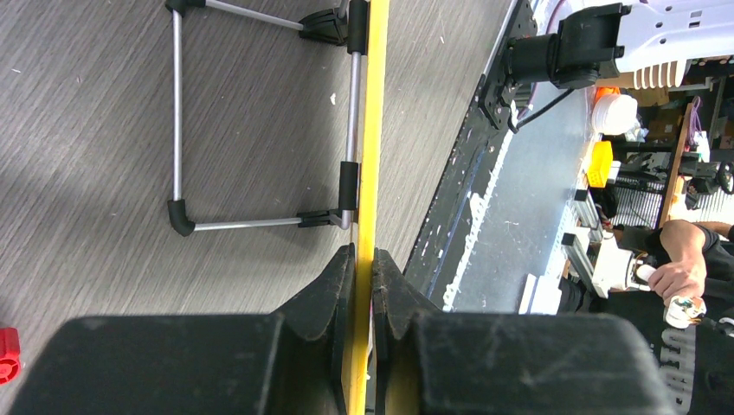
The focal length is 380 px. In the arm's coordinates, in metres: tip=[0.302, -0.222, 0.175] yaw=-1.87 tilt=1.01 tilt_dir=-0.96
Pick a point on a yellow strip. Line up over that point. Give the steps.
Yellow strip: at (363, 276)
Going straight down, the gripper lands at: (202, 213)
Offset right in the image ≈ -0.015 m, after correcting for the viewing angle (in raw pixels, the point is right of the landing spot)
Offset up in the image ≈ -0.002 m
Image right, in the arm's axes = (cos(yaw), sin(yaw)) = (cos(-1.87), sin(-1.87)) = (-0.295, -0.956)
Image up, in the arm's axes = (-sin(yaw), cos(yaw)) = (0.956, -0.295)
Move = offset right × image right + offset up × image up = -0.015 × (-0.295, -0.956) + (-0.002) × (0.956, -0.295) = (0.003, 0.015) m
New position = tip + move = (0.302, -0.222) + (0.003, 0.015) = (0.305, -0.207) m
Length of the move = √(0.003² + 0.015²) = 0.015 m
Lined up before moving (within 0.02 m)? 0.015 < 0.02, so yes
